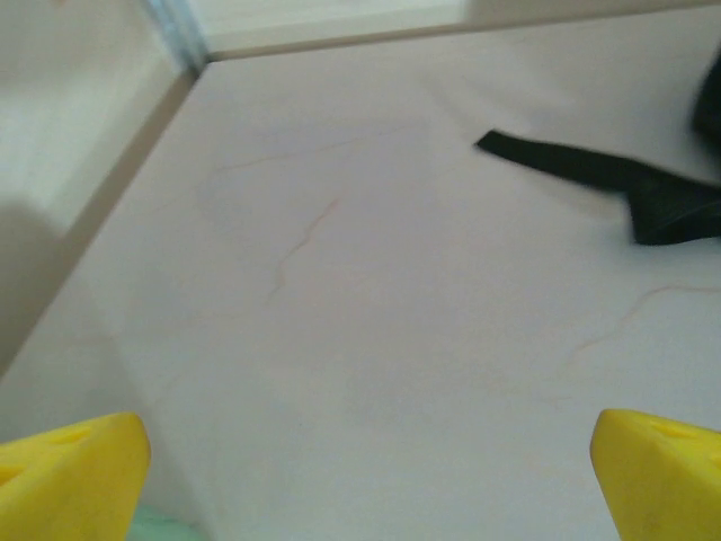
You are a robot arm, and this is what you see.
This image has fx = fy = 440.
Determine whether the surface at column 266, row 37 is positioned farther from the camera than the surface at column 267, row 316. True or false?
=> True
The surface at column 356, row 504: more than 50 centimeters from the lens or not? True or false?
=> False
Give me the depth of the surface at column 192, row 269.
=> 32.5 centimeters
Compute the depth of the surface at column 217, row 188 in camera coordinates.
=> 37.5 centimeters
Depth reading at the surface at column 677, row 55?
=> 35.1 centimeters
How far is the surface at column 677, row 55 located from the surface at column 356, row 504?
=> 40.6 centimeters
